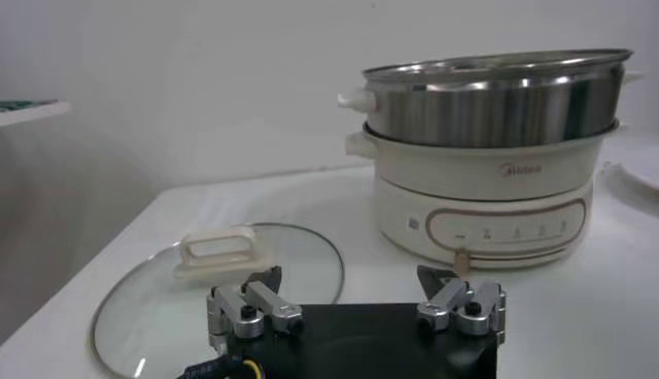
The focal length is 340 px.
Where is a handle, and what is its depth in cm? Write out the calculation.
Position in the image: (357, 100)
Edges: (338, 100), (375, 100)
Apparent size = 375 - 338 = 37 px
Real size ≈ 4.5 cm
Distance from the camera = focal length · real size / apparent size = 340 · 4.5 / 37 = 41.4 cm
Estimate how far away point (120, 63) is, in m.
0.664
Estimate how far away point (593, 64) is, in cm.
29.4
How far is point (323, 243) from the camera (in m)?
0.474
